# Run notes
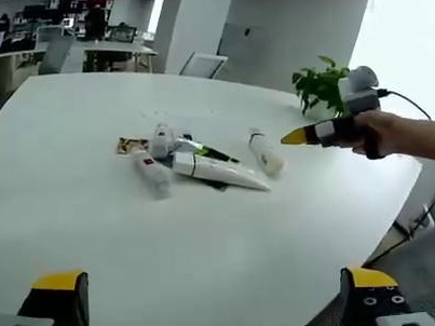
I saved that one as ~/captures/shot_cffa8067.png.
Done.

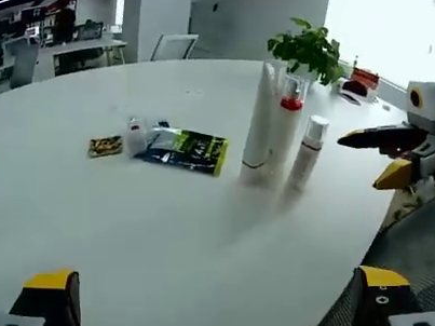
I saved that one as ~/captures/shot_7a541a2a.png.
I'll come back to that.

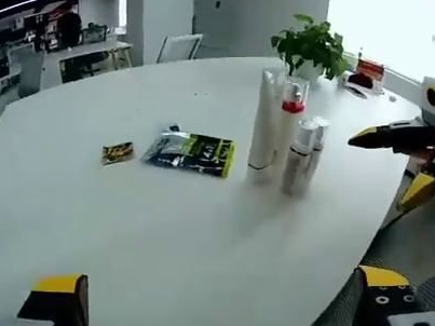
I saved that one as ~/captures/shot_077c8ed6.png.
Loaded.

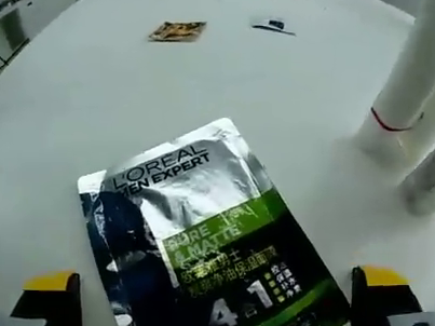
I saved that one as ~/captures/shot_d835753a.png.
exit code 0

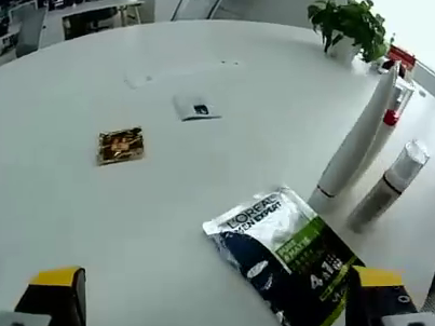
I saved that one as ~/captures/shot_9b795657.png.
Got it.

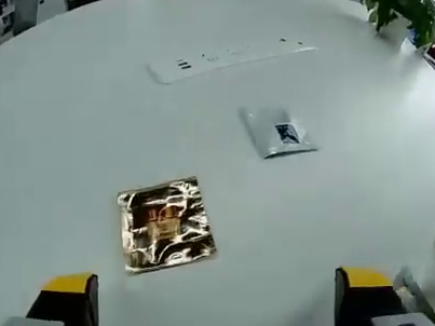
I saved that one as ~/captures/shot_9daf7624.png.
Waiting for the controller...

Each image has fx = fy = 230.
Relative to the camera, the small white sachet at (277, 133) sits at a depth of 21.7 centimeters.
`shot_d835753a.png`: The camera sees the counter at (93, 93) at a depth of 20.0 centimeters.
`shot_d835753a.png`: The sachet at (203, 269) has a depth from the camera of 11.3 centimeters.
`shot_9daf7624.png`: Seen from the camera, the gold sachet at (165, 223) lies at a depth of 15.7 centimeters.
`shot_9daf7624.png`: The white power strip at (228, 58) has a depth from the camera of 29.5 centimeters.
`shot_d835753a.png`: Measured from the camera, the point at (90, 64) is 23.6 centimeters away.
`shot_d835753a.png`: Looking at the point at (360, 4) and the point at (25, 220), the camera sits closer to the point at (25, 220).
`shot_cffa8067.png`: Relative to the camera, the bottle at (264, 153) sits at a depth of 50.0 centimeters.
